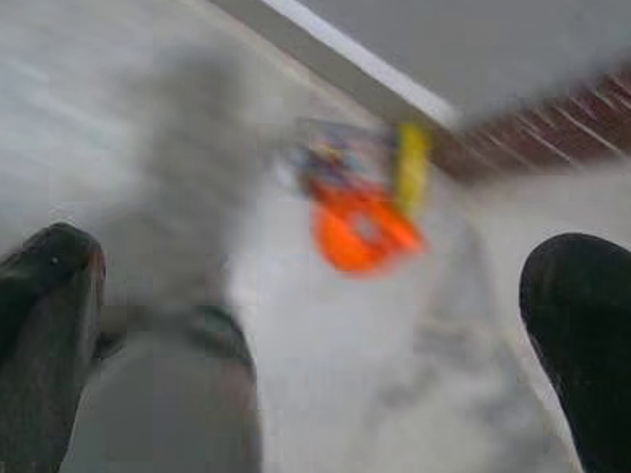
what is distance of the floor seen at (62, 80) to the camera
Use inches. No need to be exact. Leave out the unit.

23

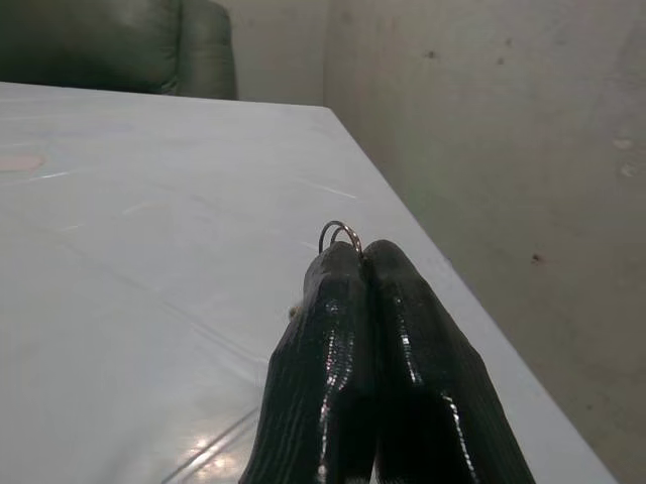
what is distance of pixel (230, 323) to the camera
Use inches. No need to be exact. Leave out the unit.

10

